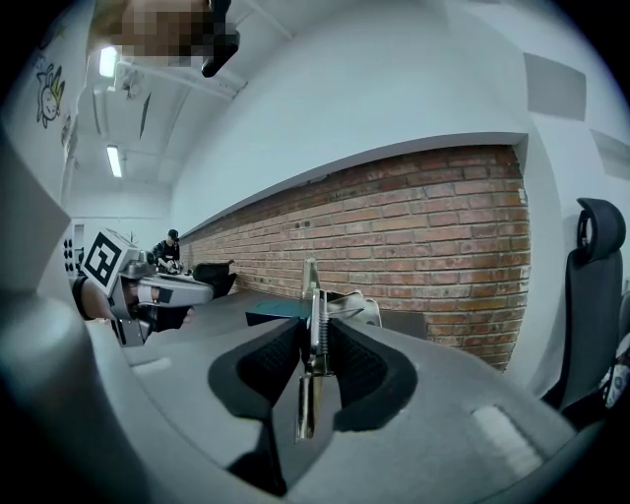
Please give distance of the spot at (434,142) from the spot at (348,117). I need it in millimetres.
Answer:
About 360 mm.
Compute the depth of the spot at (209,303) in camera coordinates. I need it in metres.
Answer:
About 0.813 m.
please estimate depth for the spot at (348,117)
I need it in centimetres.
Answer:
About 51.0 cm.
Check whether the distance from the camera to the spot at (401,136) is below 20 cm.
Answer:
No.
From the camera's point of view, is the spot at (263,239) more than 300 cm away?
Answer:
No.
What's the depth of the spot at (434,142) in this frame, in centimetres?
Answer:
About 38.1 cm.
